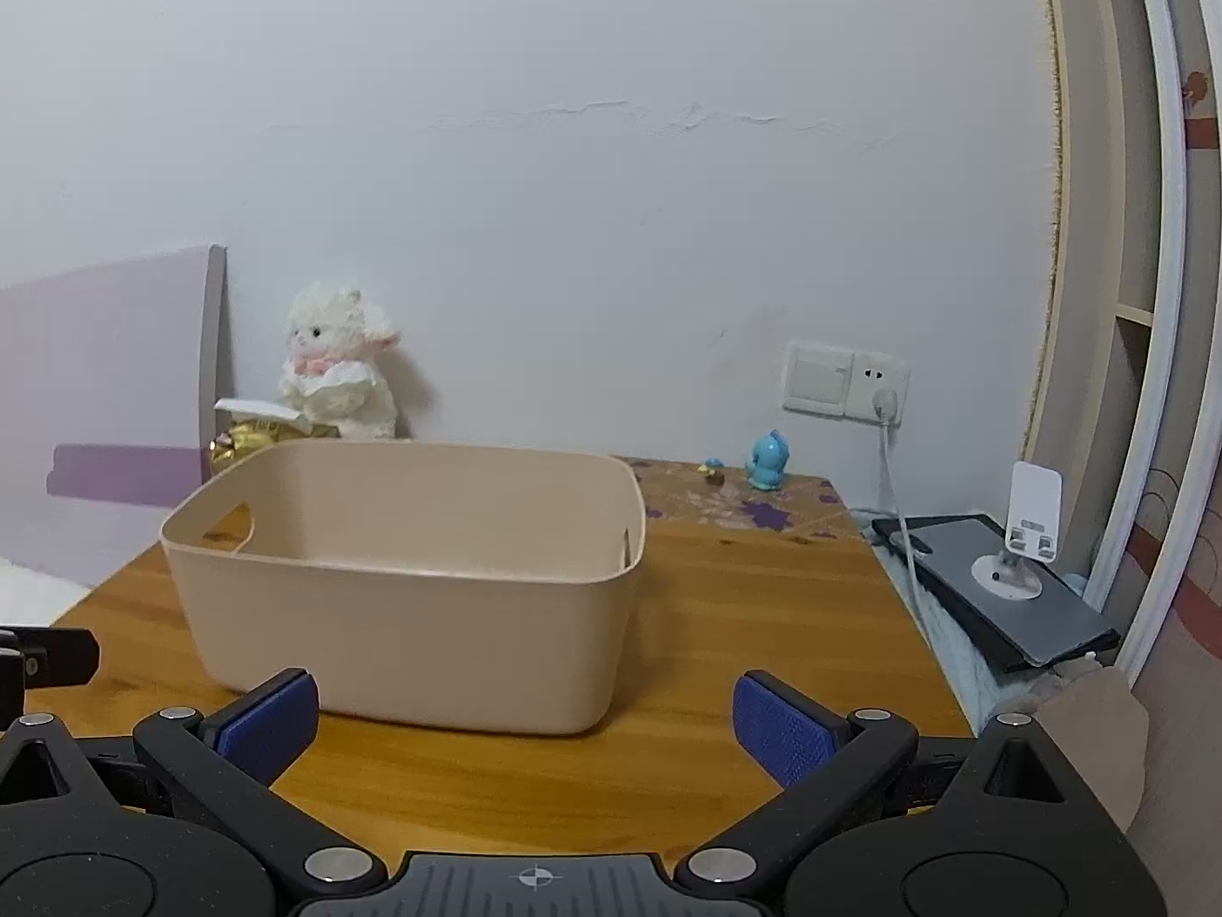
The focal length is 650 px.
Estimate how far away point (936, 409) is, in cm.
75.5
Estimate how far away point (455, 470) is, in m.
0.509
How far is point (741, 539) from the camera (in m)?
0.637
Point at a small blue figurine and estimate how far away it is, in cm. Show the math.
Pixel: (768, 458)
Endpoints: (759, 490), (776, 430)
Size in pixels = √((776 - 759)² + (490 - 430)²) = 62 px
Actual size ≈ 7.6 cm
Distance from the camera = focal length · actual size / size in pixels = 650 · 7.6 / 62 = 79.7 cm
